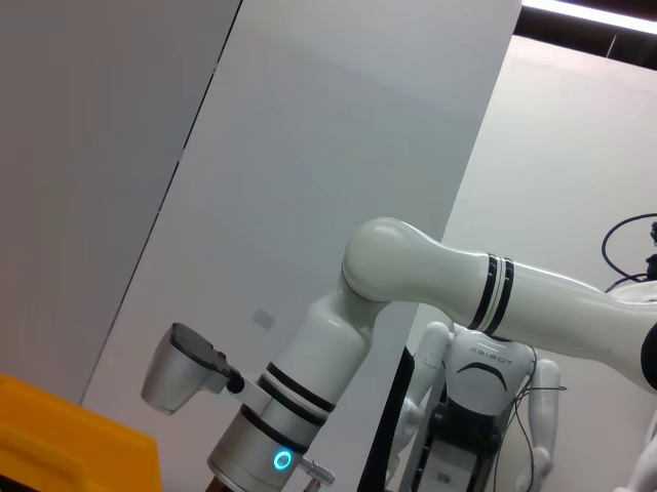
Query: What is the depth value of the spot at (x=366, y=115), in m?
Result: About 0.923 m from the camera.
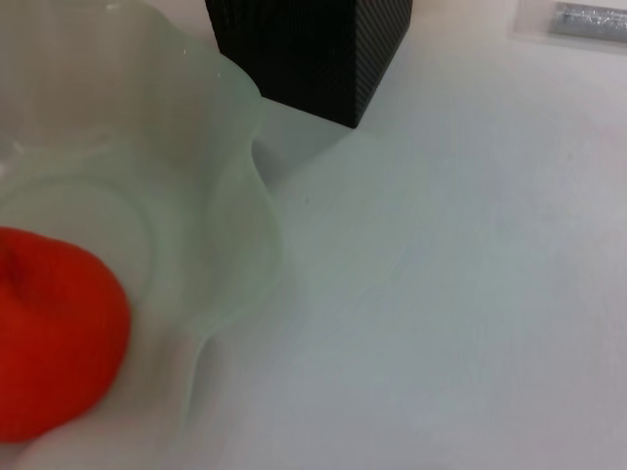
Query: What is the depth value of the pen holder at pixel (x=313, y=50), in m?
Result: About 0.249 m from the camera.
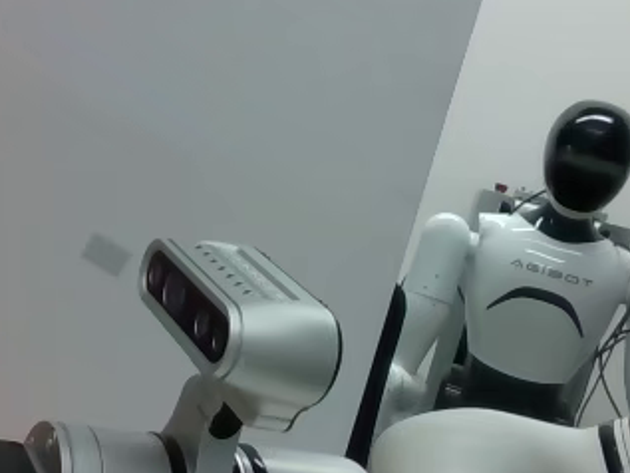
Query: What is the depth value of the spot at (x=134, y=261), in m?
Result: About 0.842 m from the camera.
